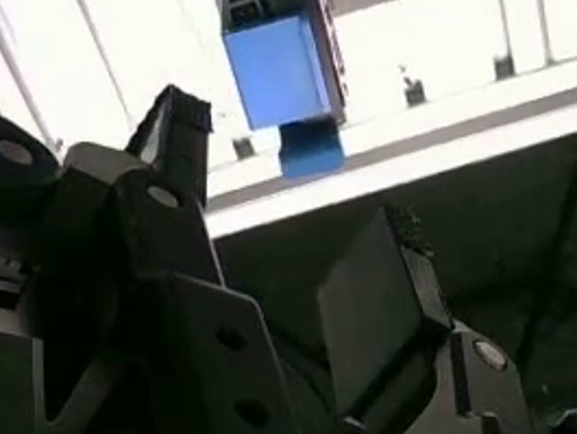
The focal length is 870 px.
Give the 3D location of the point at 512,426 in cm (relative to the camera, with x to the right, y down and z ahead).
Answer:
(2.7, 2.5, 10.4)

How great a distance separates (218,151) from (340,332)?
0.841 ft

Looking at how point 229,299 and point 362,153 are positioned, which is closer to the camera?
point 229,299

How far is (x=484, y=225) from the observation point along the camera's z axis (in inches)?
56.18

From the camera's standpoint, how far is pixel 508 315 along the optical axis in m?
1.52

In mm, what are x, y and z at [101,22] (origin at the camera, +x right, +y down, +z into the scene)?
(-79, -81, 358)

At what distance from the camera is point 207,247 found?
112 mm

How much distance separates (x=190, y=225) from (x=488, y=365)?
0.05m

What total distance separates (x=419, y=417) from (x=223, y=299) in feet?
0.13

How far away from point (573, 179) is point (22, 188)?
54.26 inches

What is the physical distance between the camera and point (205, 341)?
3.49 inches

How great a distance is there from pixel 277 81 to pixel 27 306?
0.11 m

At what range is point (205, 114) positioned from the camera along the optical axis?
0.487ft

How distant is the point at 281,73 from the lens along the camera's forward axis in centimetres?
20.5

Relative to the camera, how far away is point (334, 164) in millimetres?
215

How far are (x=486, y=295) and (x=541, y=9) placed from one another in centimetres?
116.8

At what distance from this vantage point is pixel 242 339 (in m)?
0.09

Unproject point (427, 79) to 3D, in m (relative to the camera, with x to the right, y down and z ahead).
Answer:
(0.060, -0.060, 0.384)

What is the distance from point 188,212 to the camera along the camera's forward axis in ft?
0.39
